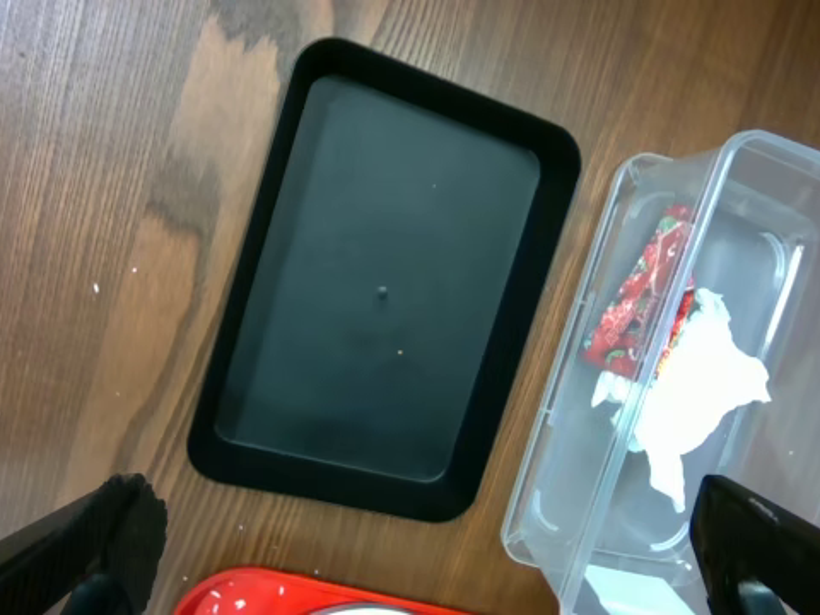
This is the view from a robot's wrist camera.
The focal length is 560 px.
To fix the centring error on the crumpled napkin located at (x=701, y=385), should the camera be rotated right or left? right
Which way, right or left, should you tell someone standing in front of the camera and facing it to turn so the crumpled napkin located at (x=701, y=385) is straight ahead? left
